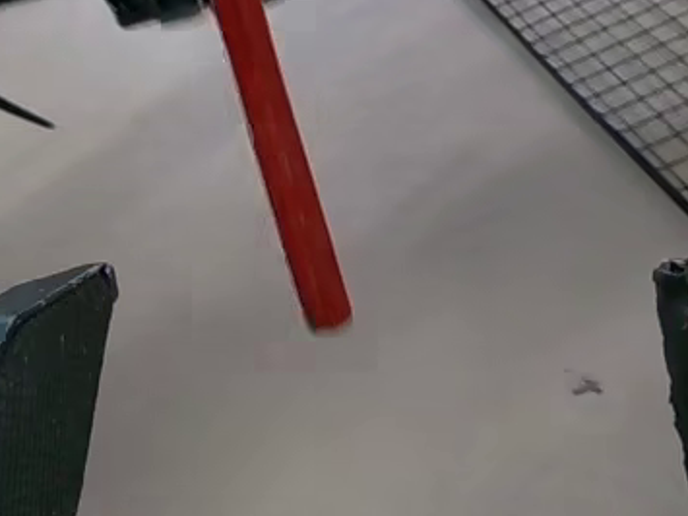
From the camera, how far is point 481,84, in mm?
Depth: 329 mm.
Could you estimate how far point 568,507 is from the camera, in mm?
Roughly 217 mm from the viewpoint.
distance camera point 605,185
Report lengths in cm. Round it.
I'd estimate 28 cm.
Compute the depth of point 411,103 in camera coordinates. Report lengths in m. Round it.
It's about 0.34 m away.
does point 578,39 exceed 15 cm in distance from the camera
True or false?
true
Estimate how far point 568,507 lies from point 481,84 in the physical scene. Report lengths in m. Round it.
Approximately 0.18 m.
